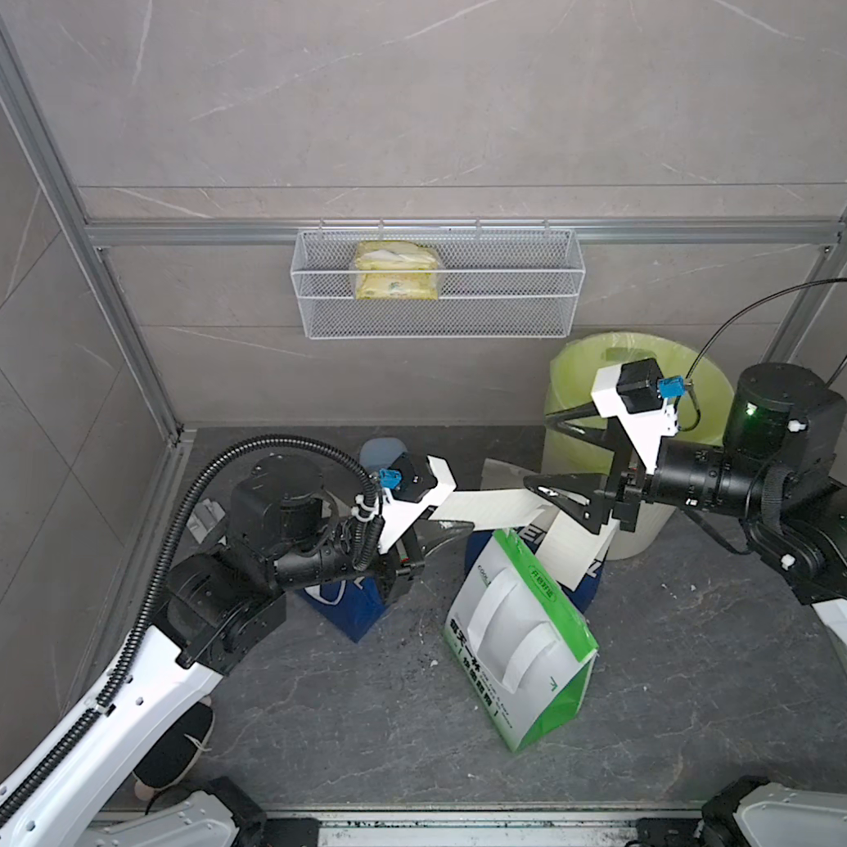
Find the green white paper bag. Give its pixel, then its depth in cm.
(527, 652), 68.5 cm
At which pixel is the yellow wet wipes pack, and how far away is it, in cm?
(385, 270), 88.7 cm
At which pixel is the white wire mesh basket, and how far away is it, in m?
(480, 290), 0.902 m
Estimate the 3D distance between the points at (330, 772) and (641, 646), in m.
0.501
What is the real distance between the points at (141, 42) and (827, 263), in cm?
105.4
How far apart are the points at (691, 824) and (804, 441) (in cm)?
59.6
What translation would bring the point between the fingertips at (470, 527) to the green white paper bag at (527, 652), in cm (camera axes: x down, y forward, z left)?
15.2, 10.0, -7.2
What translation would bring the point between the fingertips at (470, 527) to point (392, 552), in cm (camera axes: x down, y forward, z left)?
1.5, -7.6, 7.3
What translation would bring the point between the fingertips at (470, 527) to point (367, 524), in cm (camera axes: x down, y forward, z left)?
-0.7, -6.0, 9.6
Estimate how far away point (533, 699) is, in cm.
73.3
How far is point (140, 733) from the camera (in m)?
0.416
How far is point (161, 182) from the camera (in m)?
0.897
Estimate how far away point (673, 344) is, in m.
0.935
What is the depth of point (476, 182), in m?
0.887
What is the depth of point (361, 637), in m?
0.932
